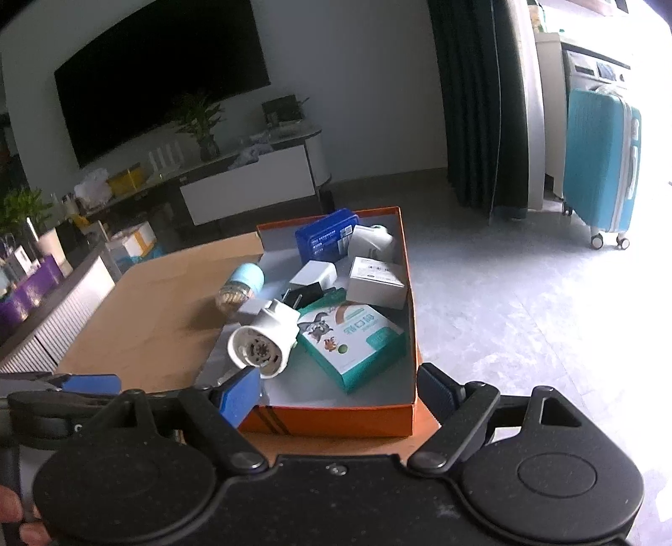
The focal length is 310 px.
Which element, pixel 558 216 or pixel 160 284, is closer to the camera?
pixel 160 284

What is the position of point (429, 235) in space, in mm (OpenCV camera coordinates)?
(361, -237, 1200)

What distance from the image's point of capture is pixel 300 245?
0.405 metres

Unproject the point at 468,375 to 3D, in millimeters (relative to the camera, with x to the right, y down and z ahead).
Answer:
(305, 189, 681)

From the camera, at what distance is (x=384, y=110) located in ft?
4.671

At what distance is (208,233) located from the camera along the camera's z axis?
1.657 m

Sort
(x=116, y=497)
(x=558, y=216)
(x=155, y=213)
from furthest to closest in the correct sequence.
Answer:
(x=155, y=213)
(x=558, y=216)
(x=116, y=497)

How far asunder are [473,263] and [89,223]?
189.3 cm

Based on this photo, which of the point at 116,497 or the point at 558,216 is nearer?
the point at 116,497

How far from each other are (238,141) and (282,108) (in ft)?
1.002

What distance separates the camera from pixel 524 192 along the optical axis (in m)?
1.061

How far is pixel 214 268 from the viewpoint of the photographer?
0.503 metres

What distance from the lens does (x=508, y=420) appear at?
8.0 cm

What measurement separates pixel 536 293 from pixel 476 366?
0.352m

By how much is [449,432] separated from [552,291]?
98.6cm

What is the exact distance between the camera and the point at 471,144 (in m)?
1.135

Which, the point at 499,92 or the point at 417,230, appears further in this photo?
the point at 417,230

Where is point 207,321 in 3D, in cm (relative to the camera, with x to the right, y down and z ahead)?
(-17.2, 3.4, 38.6)

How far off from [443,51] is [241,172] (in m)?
1.102

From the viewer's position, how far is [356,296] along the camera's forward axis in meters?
0.295

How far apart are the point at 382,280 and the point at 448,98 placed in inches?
55.60

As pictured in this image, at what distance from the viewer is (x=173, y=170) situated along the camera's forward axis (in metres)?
1.432

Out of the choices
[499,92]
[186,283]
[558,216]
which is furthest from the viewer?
[558,216]
